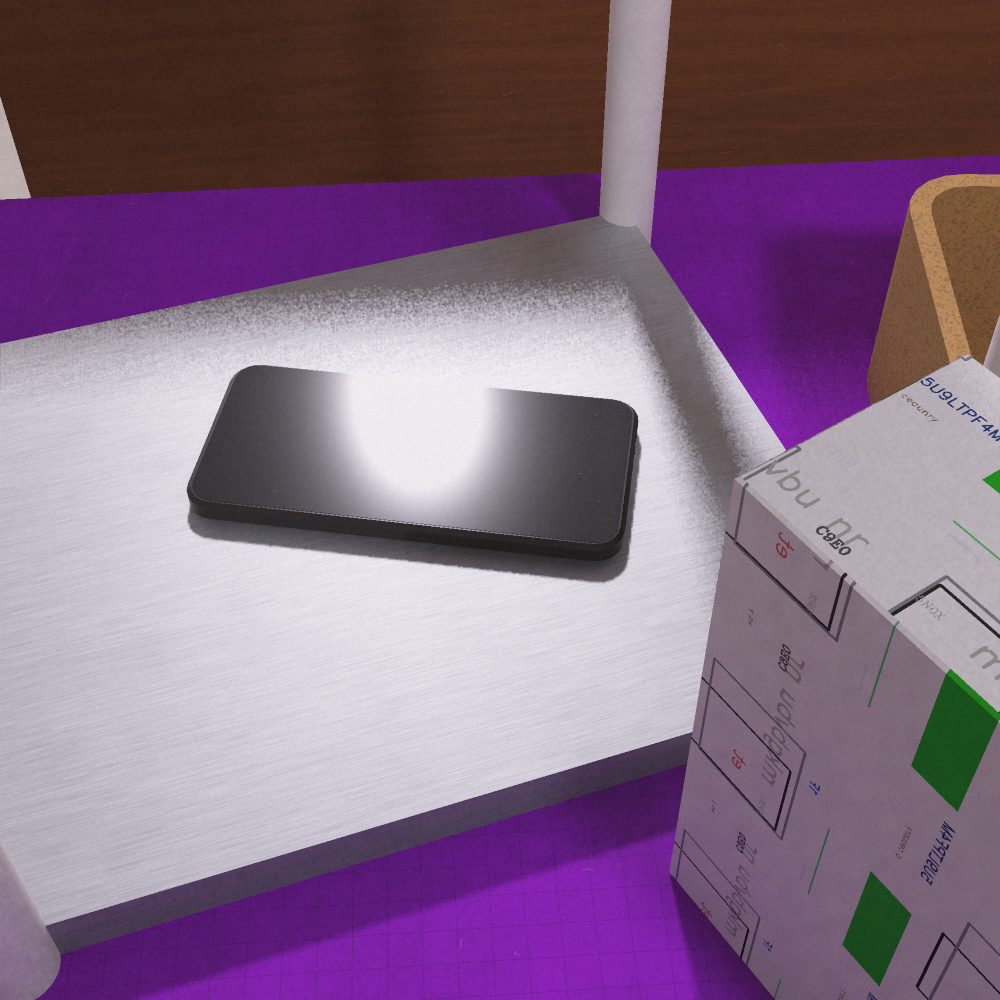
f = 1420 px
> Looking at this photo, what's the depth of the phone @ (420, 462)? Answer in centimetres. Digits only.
46.0
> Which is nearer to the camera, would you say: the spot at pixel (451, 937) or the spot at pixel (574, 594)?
spot at pixel (451, 937)
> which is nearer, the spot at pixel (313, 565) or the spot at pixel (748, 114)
spot at pixel (313, 565)
